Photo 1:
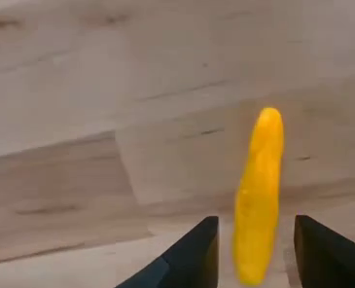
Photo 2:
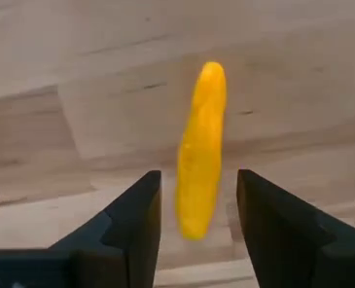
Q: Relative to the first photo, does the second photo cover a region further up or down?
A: down
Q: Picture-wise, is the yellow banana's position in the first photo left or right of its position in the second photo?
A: right
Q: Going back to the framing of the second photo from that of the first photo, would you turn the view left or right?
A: right
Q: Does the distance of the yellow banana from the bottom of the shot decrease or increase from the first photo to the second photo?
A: increase
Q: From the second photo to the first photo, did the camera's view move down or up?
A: up
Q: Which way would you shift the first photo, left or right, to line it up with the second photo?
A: left
